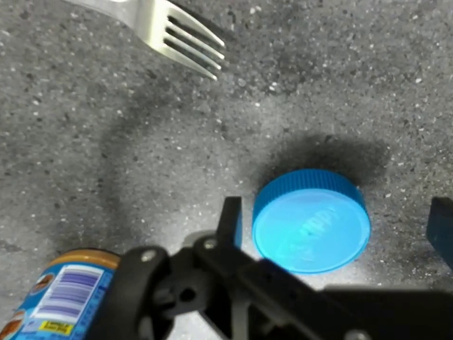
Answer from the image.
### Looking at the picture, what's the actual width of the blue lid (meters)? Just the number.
0.065

